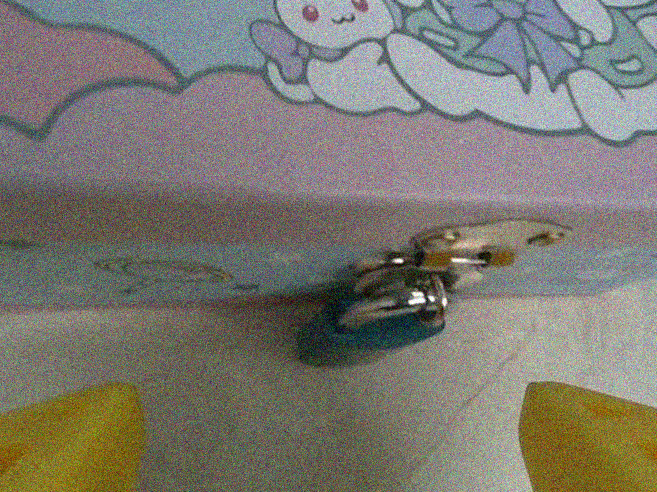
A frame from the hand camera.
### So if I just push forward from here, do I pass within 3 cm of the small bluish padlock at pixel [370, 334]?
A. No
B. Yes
B. Yes

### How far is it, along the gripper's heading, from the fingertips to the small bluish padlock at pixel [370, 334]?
0.7 cm.

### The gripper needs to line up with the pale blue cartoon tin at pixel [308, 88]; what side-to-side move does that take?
Left by 0.3 cm.

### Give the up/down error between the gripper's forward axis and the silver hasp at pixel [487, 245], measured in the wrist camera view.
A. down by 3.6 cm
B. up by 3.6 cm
B. up by 3.6 cm

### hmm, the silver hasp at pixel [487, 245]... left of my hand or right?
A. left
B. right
B. right

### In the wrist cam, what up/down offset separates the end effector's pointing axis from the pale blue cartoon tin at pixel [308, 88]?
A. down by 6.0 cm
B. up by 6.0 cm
B. up by 6.0 cm

